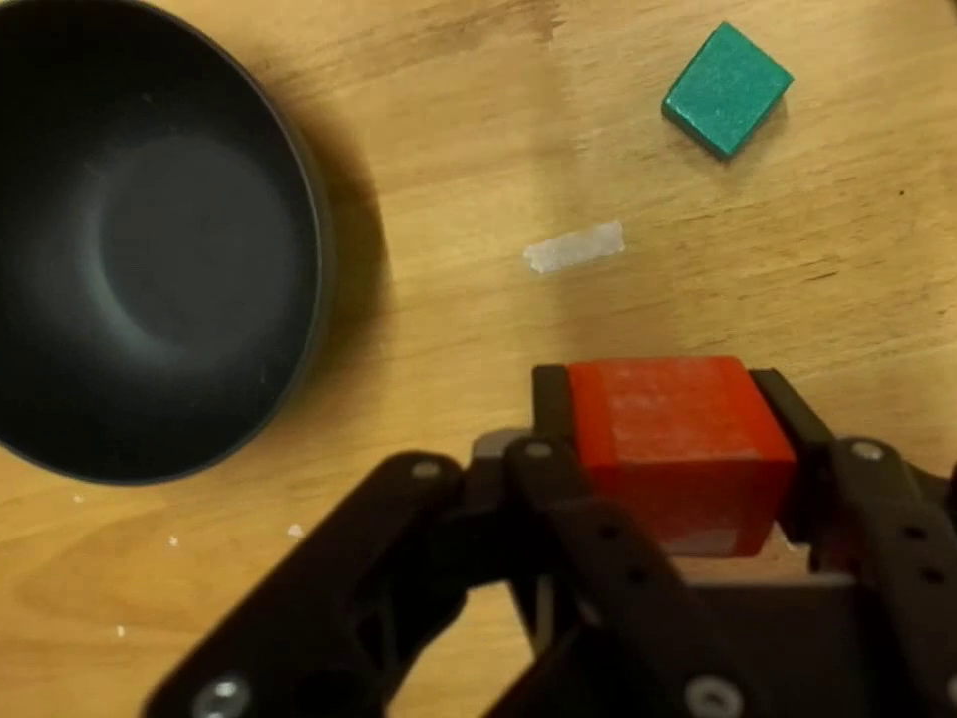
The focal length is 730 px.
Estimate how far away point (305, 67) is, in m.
0.302
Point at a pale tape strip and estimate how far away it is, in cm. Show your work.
Location: (576, 246)
Opposite edges: (527, 263), (622, 235)
Apparent span = sqrt((622 - 527)**2 + (263 - 235)**2) = 99 px
Physical span ~ 4.0 cm
Distance from the camera = focal length * physical span / apparent span = 730 * 4.0 / 99 = 29.5 cm
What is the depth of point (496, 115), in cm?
29.4
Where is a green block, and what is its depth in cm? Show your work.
Location: (728, 90)
Opposite edges: (687, 62), (763, 121)
Apparent span = sqrt((763 - 687)**2 + (121 - 62)**2) = 96 px
Physical span ~ 3.4 cm
Distance from the camera = focal length * physical span / apparent span = 730 * 3.4 / 96 = 25.9 cm
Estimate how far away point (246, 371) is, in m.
0.312
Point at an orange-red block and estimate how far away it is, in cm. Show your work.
Location: (674, 415)
Opposite edges: (679, 357), (687, 557)
Apparent span = sqrt((687 - 679)**2 + (557 - 357)**2) = 200 px
Physical span ~ 4.1 cm
Distance from the camera = focal length * physical span / apparent span = 730 * 4.1 / 200 = 15.0 cm
